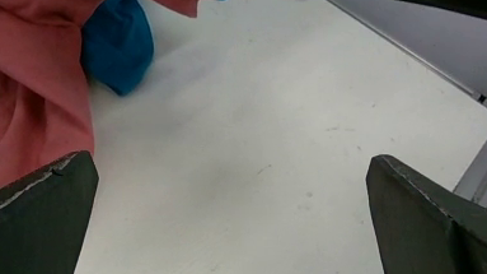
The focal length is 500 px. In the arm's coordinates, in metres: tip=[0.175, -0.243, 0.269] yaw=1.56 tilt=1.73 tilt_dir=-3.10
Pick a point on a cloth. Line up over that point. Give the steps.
Cloth: at (117, 36)
Going straight down, the gripper lands: below the picture
Offset right in the picture ≈ -0.081 m
Offset up in the picture ≈ 0.358 m
Picture right, in the arm's axes = (cos(yaw), sin(yaw)) = (cos(1.56), sin(1.56)) = (0.011, 1.000)
Picture up, in the arm's axes = (-sin(yaw), cos(yaw)) = (-1.000, 0.011)
Move = offset right * picture right + offset up * picture up = -0.081 * (0.011, 1.000) + 0.358 * (-1.000, 0.011) = (-0.359, -0.077) m
New position = tip + move = (0.175, -0.243) + (-0.359, -0.077) = (-0.184, -0.320) m
Length of the move = sqrt((-0.359)^2 + (-0.077)^2) = 0.367 m
Already lined up (within 0.02 m)? 0.367 >= 0.02, so no
